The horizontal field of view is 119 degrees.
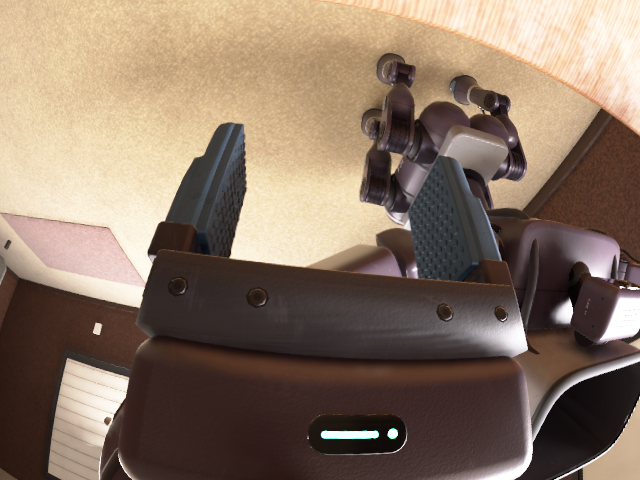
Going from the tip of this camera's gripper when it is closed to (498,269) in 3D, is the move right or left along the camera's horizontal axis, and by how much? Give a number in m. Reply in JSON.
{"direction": "right", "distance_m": 0.048}

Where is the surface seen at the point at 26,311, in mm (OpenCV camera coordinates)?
(-4468, 1088, 3103)

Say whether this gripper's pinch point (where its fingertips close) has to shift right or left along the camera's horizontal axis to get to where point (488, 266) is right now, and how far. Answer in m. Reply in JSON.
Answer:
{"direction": "right", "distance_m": 0.044}

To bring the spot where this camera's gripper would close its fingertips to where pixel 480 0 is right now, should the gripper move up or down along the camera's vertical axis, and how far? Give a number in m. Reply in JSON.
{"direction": "up", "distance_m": 0.298}

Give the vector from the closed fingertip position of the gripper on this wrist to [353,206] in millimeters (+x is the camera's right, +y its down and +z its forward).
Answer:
(193, -171, 1703)

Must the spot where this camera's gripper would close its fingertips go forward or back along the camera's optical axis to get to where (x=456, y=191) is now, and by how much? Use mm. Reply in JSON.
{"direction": "back", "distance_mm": 24}

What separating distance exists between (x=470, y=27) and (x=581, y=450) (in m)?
0.73

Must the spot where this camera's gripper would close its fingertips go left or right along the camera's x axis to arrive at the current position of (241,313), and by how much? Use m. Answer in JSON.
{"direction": "left", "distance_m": 0.023}

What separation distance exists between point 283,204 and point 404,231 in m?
1.49

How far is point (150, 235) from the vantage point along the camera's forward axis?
2.17m

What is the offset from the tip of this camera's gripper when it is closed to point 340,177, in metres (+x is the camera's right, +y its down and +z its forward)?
(0.103, -0.308, 1.514)

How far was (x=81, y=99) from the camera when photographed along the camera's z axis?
3.817 feet

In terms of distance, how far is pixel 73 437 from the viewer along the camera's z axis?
2361 mm

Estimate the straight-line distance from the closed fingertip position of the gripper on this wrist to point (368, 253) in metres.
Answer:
0.23

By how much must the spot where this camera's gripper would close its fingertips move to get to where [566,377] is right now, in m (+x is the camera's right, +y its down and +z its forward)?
(0.276, 0.187, 0.122)

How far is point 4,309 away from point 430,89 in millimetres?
5973

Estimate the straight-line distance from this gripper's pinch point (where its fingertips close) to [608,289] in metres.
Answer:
0.40

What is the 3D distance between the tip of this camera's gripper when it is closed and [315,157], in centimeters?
146.0

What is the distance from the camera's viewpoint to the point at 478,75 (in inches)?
42.45

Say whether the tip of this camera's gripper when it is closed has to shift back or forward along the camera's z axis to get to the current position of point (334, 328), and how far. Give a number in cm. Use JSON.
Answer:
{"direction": "back", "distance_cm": 6.6}
